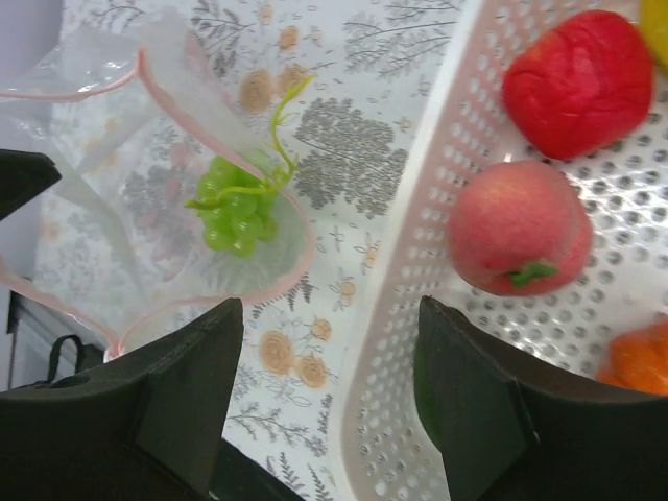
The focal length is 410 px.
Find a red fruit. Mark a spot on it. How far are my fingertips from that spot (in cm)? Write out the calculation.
Where the fingertips would meet: at (330, 308), depth ≈ 14.9 cm
Red fruit: at (578, 89), depth ≈ 18.5 cm
Forward = object depth − fingertip depth = 18.5 − 14.9 = 3.6 cm
Right of the fingertips ≈ 11.3 cm
Down from the fingertips ≈ -9.5 cm
Straight-line distance = √(forward² + right² + down²) = √(3.6² + 11.3² + (-9.5)²) = 15.2 cm
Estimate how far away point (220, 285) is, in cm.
40.6
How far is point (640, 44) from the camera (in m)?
0.181
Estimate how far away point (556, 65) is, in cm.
18.7
